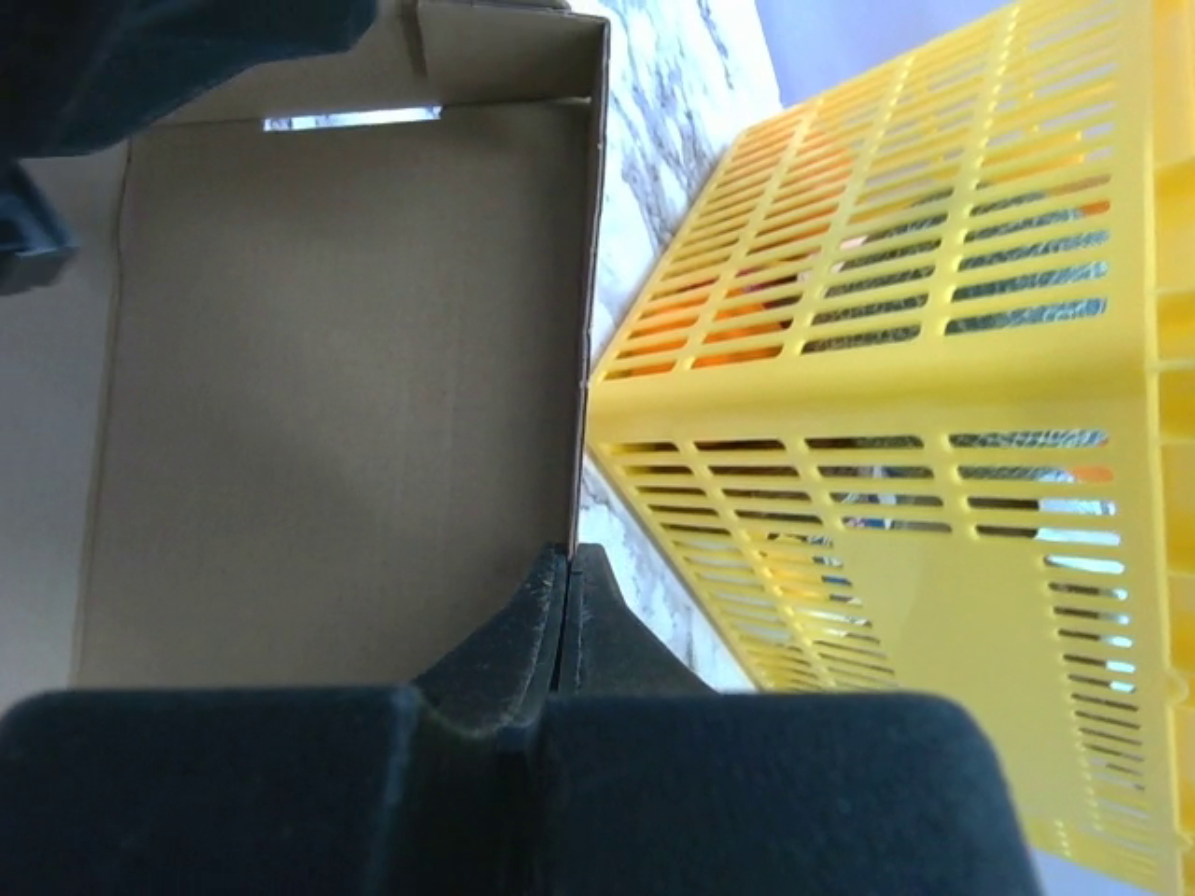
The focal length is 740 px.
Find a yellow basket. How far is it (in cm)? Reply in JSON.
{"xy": [893, 392], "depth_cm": 22.3}
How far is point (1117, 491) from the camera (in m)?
0.200
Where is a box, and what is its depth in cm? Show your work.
Position in the image: (338, 447)
Endpoints: (109, 344), (582, 378)
Size in pixels = sqrt((582 - 109)**2 + (378 - 344)**2) = 474 px
True size ~ 11.6 cm
Distance = focal length * true size / size in pixels = 740 * 11.6 / 474 = 18.1 cm
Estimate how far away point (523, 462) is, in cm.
16.4
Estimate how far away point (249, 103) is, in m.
0.175
